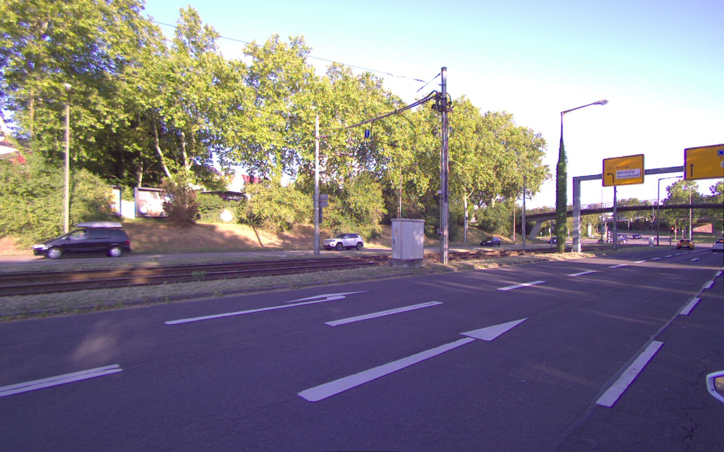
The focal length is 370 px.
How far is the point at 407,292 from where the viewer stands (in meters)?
9.00

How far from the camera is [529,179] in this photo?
7230cm

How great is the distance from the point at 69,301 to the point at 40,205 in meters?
24.1

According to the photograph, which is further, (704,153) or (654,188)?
(654,188)

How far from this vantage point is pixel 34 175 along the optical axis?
84.9 feet

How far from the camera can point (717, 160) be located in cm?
2275

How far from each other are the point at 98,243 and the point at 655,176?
69.9 meters

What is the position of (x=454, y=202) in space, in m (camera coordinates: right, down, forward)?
(16.62, -4.74, 68.88)

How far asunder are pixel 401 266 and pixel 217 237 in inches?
1017

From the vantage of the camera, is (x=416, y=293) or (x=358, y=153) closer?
(x=416, y=293)

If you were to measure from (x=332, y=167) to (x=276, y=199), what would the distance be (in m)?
13.8

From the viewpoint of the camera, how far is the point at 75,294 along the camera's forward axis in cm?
733

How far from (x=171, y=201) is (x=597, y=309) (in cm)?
3397

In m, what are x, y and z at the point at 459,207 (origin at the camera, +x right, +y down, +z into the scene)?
(19.29, -4.22, 75.97)

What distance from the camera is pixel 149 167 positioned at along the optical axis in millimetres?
39967

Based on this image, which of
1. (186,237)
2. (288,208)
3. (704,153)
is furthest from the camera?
(288,208)

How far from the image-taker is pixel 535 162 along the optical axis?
73826 mm

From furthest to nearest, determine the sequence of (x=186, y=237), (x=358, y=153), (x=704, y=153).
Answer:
(x=358, y=153), (x=186, y=237), (x=704, y=153)

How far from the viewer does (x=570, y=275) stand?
13.4m

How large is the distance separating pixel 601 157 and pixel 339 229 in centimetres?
2707

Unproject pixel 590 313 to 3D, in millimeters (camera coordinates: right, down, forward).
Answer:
(4346, 1576, 7143)

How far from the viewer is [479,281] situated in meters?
11.1

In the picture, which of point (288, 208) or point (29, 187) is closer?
point (29, 187)
